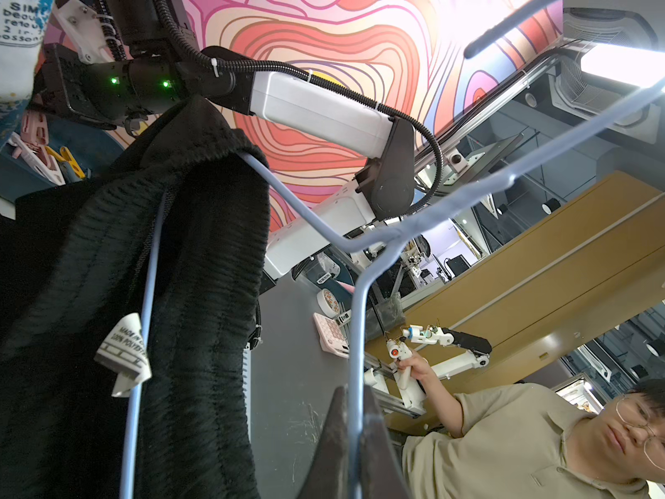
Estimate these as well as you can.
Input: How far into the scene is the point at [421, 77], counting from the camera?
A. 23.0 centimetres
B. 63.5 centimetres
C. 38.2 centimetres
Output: B.
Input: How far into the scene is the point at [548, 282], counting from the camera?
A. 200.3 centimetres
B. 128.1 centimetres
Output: A.
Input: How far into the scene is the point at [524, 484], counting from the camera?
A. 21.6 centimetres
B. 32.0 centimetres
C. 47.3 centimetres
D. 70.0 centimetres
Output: D.
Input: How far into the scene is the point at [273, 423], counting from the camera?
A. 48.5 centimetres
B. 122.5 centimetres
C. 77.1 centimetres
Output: A.
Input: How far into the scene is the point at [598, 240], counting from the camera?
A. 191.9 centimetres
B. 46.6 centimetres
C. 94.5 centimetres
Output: A.
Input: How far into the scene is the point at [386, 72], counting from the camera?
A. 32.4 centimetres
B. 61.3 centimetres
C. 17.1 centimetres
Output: B.
